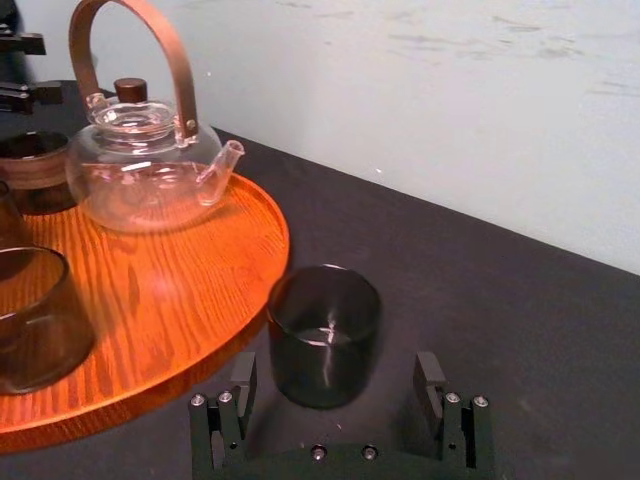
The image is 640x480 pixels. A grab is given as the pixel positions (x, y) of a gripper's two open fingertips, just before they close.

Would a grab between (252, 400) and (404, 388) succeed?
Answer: No

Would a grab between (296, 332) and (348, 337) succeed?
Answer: No

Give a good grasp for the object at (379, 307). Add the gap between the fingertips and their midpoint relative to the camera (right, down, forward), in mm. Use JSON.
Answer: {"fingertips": [[252, 328], [392, 341]], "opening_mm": 87, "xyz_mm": [0, 55, 243]}

